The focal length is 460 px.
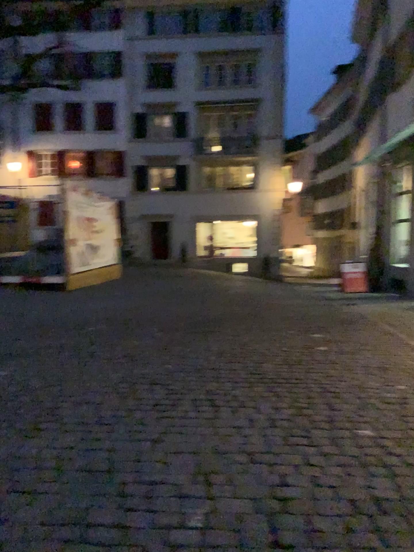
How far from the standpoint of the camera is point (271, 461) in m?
2.69

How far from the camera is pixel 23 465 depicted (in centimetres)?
258

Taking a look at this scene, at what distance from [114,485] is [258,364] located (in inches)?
102

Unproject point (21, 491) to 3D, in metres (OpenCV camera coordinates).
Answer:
(-0.94, 1.13, 2.33)

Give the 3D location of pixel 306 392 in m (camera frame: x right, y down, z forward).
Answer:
(0.86, 1.05, 3.91)

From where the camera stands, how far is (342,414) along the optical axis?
3.44 metres

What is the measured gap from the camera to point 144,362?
15.7 ft

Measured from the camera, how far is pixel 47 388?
12.7ft

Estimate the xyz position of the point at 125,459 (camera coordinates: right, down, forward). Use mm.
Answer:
(-476, 1113, 2688)

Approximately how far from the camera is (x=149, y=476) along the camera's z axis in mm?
2506

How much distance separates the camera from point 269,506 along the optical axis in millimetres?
2238

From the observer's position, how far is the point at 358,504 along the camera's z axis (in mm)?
2270

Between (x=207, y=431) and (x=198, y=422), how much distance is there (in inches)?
6.3

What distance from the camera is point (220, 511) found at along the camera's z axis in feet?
7.23

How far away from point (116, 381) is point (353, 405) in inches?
80.3
